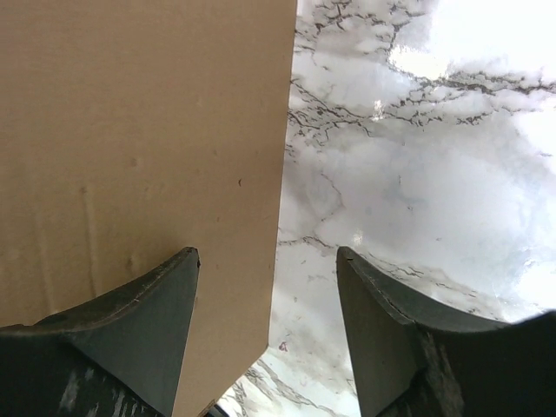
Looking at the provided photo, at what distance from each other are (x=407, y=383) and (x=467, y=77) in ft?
0.457

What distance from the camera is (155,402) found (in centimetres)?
9.8

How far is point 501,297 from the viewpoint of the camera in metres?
0.164

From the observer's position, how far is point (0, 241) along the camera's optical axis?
3.43 inches

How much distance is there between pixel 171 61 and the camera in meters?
0.122

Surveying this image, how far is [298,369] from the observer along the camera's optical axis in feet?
0.807

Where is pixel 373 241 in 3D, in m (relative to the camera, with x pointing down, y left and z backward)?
(0.018, -0.053, -0.193)

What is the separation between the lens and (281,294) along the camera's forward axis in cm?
23.8

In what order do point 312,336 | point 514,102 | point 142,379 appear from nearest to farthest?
point 142,379 < point 514,102 < point 312,336

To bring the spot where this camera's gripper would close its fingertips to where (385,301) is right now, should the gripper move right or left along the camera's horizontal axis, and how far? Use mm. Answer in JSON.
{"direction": "right", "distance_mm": 33}

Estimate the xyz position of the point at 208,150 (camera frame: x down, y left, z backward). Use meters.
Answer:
(-0.026, 0.031, -0.150)

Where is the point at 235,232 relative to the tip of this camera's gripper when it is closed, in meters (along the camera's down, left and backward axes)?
(-0.008, 0.018, -0.034)

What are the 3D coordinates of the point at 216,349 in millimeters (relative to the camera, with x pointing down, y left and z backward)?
(79, 36, -192)

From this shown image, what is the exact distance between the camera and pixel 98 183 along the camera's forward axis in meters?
0.108

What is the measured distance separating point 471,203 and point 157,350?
0.489 feet

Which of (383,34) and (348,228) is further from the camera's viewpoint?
(348,228)

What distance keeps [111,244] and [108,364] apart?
54 millimetres

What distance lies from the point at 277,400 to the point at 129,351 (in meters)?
0.218

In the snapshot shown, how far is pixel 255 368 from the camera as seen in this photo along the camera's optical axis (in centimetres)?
27.0

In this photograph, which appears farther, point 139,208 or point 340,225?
point 340,225

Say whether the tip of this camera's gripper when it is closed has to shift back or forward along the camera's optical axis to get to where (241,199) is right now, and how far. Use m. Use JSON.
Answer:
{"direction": "forward", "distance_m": 0.032}

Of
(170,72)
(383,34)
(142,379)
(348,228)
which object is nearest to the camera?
(142,379)

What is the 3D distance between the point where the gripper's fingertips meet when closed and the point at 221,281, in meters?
0.045

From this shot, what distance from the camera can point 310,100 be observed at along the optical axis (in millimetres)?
194

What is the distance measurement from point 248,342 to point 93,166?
163 mm

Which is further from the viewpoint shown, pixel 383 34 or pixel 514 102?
pixel 383 34

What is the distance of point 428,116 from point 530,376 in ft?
0.481
